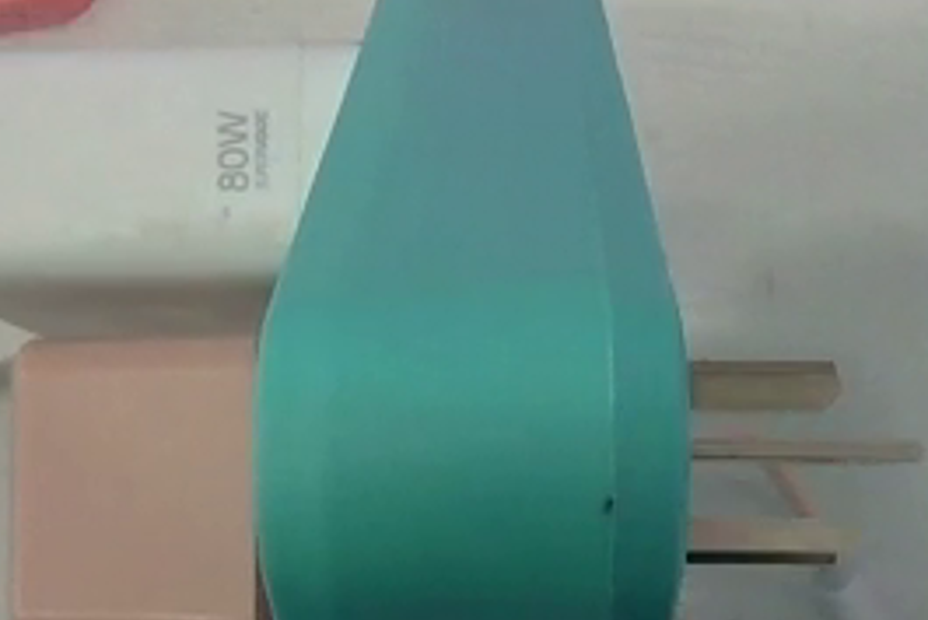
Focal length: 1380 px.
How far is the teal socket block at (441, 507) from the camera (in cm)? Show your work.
True size ~ 3.1 cm
Edge pixels: (257, 507), (684, 507)
Size in the image = 684 - 257 = 427 px
Depth = focal length * true size / size in the image = 1380 * 3.1 / 427 = 10.0 cm
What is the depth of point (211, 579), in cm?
16.6
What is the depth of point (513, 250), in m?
0.106
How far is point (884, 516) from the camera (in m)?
0.252
